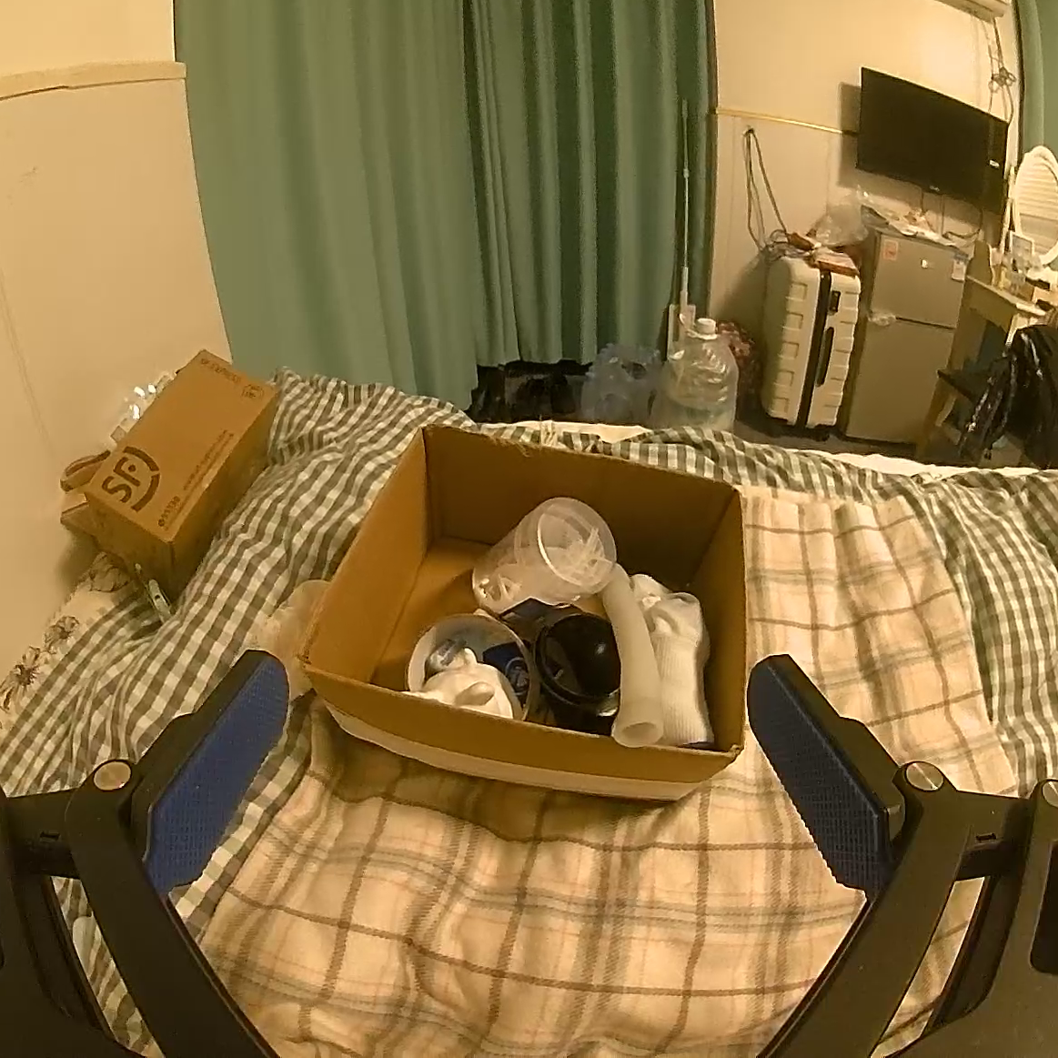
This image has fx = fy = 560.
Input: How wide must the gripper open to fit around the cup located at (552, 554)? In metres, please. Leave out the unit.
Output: 0.057
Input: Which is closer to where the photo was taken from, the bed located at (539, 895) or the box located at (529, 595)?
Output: bed
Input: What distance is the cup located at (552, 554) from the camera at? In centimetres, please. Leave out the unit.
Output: 32.6
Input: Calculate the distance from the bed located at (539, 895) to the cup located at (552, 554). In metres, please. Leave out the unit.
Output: 0.200
